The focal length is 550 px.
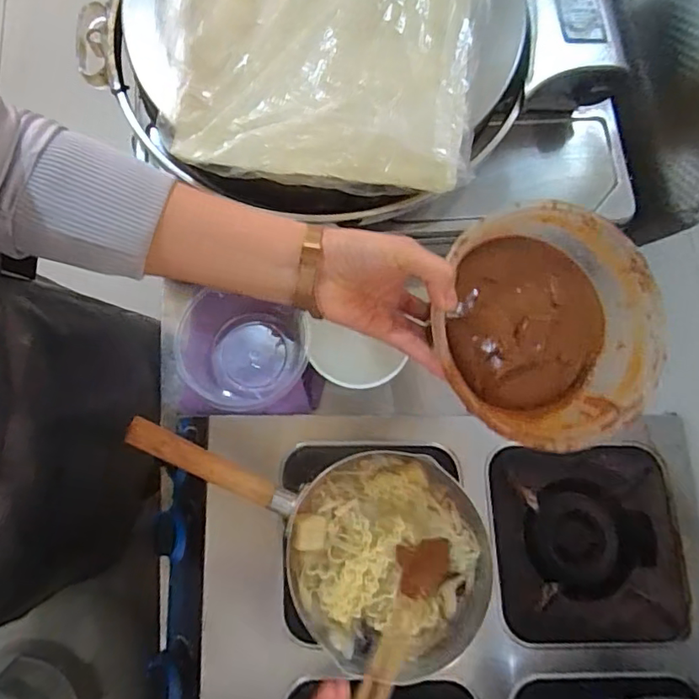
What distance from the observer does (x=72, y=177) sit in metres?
0.317

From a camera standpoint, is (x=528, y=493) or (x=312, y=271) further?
(x=528, y=493)

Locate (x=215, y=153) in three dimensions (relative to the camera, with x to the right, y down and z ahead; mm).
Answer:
(-123, -179, 470)

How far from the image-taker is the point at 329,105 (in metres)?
0.471

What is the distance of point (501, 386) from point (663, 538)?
13.35 inches

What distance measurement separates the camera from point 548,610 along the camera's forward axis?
0.614 m

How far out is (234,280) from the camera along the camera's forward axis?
0.356 m

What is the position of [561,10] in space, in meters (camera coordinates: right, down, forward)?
(0.227, -0.368, 0.583)

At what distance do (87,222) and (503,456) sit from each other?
1.591 ft

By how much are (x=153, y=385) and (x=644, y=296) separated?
544mm

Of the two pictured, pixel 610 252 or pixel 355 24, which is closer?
pixel 610 252

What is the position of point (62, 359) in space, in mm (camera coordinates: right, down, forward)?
(-257, 8, 467)

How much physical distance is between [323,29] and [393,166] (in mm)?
161

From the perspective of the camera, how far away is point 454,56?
499 mm

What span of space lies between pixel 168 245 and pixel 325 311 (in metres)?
0.113

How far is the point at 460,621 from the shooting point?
0.545 metres

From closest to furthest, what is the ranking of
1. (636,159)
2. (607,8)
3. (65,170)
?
(65,170)
(607,8)
(636,159)

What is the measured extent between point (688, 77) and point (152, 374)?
27.35 inches

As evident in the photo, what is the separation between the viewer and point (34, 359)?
16.55 inches

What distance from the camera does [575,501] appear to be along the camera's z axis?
0.657 m

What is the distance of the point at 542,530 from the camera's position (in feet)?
2.117

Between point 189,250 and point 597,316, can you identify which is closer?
point 189,250

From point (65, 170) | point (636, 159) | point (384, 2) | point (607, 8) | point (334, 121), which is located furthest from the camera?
point (636, 159)
